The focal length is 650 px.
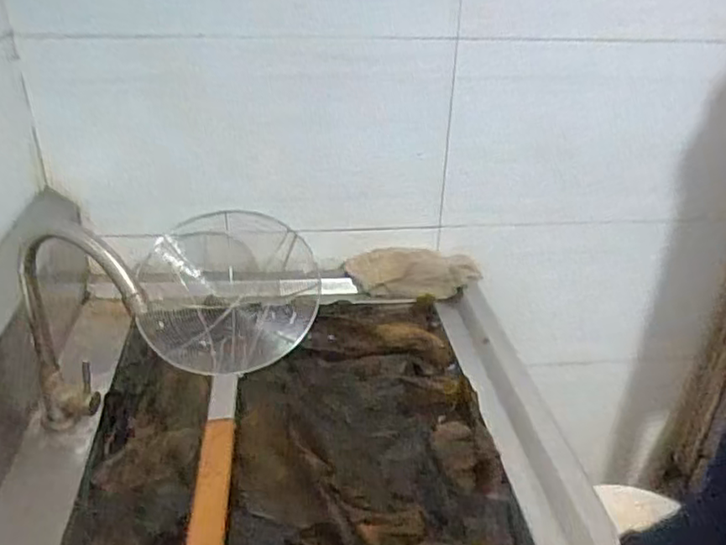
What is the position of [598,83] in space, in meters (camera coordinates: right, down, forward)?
(0.377, -0.302, 1.049)

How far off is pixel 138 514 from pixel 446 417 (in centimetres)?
35.9

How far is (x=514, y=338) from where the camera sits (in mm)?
1229

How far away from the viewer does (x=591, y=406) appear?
1326 millimetres

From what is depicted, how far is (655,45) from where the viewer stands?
104.1 centimetres

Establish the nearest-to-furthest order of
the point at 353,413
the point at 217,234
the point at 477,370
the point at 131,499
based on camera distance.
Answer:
the point at 131,499
the point at 353,413
the point at 477,370
the point at 217,234

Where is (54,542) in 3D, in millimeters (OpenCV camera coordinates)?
(-294, 258, 622)

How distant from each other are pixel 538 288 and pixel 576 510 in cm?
56.4

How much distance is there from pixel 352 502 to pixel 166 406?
263 millimetres

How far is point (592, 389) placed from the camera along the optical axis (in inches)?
51.52

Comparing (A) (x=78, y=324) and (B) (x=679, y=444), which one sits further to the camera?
(B) (x=679, y=444)

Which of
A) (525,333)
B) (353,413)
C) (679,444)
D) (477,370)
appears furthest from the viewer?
(679,444)

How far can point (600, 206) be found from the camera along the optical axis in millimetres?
1191

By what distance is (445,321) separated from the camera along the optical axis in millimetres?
976

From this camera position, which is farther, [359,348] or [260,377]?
[359,348]

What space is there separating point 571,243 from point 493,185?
0.608 feet

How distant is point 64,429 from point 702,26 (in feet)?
3.658

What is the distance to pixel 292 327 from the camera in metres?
0.929

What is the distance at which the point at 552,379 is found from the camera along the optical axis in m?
1.293

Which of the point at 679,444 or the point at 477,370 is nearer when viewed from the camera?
the point at 477,370

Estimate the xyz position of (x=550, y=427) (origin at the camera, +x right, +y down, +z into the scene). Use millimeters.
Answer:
(226, 188, 791)

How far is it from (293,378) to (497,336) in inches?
12.63

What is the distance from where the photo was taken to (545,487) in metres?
0.698
